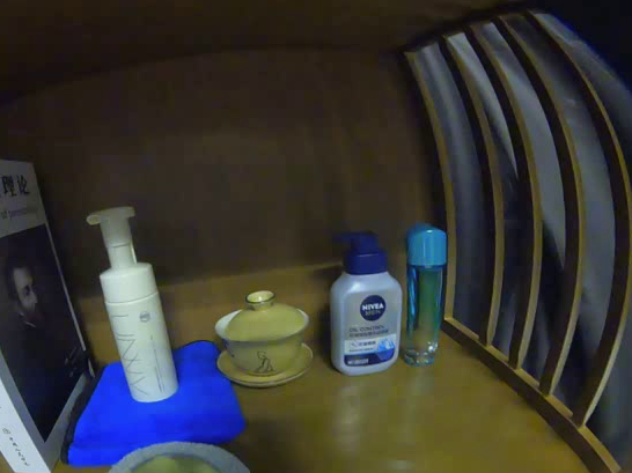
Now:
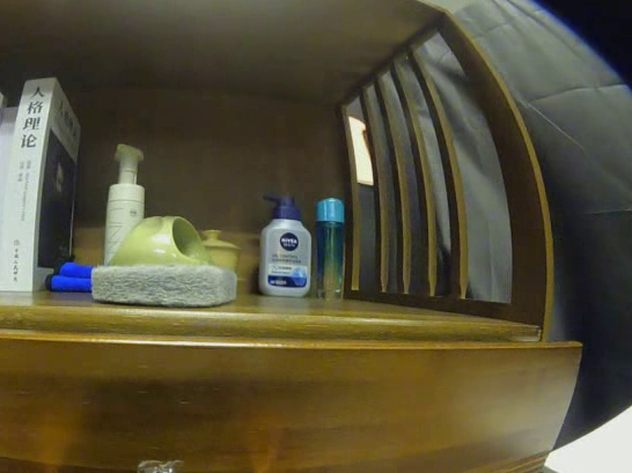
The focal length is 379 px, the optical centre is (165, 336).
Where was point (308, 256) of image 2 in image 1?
[398, 319]
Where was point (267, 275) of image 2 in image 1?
[344, 354]
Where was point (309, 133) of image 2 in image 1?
[367, 94]
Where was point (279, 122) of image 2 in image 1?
[320, 84]
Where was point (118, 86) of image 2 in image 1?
[63, 78]
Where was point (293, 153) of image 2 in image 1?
[352, 132]
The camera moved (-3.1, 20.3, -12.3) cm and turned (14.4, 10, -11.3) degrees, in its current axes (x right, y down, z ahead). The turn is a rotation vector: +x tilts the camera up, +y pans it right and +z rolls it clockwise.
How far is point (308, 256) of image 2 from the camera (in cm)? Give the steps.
Same point in image 1: (398, 319)
Lens distortion: too large to triangulate
Estimated depth ≈ 42.1 cm
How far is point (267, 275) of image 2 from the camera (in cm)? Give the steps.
Same point in image 1: (344, 354)
Lens distortion: too large to triangulate
Estimated depth ≈ 42.6 cm
